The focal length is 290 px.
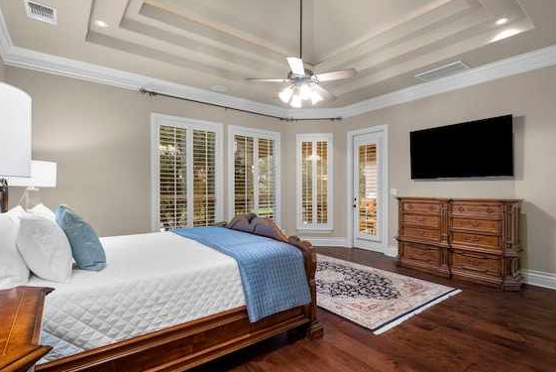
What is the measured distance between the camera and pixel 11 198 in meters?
3.57

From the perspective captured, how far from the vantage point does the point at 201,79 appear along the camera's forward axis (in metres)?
4.49

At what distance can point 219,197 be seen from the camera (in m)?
5.13

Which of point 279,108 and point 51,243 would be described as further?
point 279,108

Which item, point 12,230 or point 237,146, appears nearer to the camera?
point 12,230

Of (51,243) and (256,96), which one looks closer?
(51,243)

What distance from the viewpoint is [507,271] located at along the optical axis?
3339 mm

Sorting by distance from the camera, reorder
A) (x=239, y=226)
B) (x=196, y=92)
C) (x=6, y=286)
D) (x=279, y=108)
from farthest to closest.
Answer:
(x=279, y=108), (x=196, y=92), (x=239, y=226), (x=6, y=286)

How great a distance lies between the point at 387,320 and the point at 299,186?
368 centimetres

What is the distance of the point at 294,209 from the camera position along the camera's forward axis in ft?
19.9

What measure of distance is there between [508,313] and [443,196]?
1.98m

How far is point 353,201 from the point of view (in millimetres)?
5720

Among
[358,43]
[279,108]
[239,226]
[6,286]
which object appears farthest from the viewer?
[279,108]

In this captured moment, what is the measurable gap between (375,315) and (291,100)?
243 centimetres

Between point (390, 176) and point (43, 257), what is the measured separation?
4.79m

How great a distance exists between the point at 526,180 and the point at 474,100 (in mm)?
1281

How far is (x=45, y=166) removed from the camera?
10.1 feet

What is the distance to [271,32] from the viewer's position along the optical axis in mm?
3736

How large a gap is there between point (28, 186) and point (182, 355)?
2.73 m

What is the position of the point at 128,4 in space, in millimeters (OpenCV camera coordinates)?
(-1457, -1769, 2969)

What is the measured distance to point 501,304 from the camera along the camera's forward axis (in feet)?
9.68

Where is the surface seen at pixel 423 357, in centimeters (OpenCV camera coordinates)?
(107, 126, 207)

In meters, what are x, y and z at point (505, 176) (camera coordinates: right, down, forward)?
(2.97, -0.13, 3.71)
